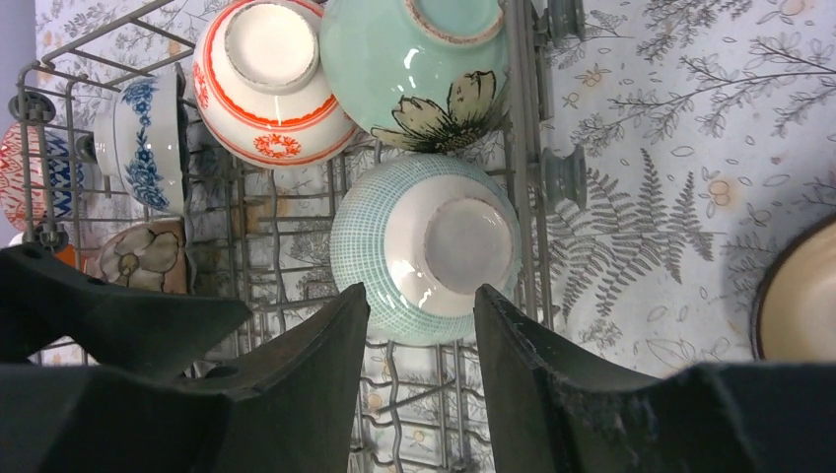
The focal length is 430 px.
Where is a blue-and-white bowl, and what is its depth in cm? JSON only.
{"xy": [425, 232], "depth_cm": 19.7}
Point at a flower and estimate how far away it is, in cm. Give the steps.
Location: (137, 260)
Edges: (105, 250), (175, 264)
Span in pixels = √((175 − 105)² + (264 − 250)²) = 71 px
Actual span ≈ 5.5 cm
Distance = focal length × actual span ÷ span in pixels = 430 × 5.5 ÷ 71 = 33.3 cm
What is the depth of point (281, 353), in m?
0.085
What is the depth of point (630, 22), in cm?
24.2
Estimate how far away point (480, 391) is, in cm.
28.9
